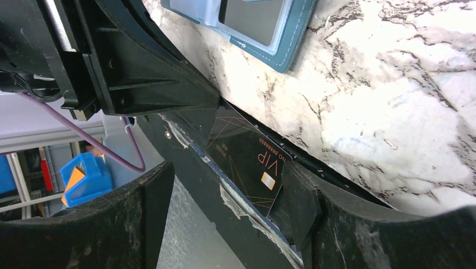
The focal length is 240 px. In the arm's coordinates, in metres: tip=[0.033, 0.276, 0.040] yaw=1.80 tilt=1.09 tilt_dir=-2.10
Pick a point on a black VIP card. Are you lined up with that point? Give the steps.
Black VIP card: pixel (250, 158)
Where the gripper would land if lowered vertically: (265, 157)
Error right in the image: about -0.015 m
Error up in the image: about -0.005 m
Image right, in the arm's axes = (cos(yaw), sin(yaw)) = (cos(1.80), sin(1.80)) = (-0.227, 0.974)
Image up, in the arm's axes = (-sin(yaw), cos(yaw)) = (-0.974, -0.227)
Move = error right * image right + error up * image up = -0.015 * (-0.227, 0.974) + (-0.005) * (-0.974, -0.227) = (0.008, -0.013) m
New position = tip + move = (0.033, 0.276) + (0.008, -0.013) = (0.041, 0.263) m
Distance to move = sqrt(0.008^2 + (-0.013)^2) = 0.015 m
Lined up (within 0.02 m)? 0.015 < 0.02, so yes
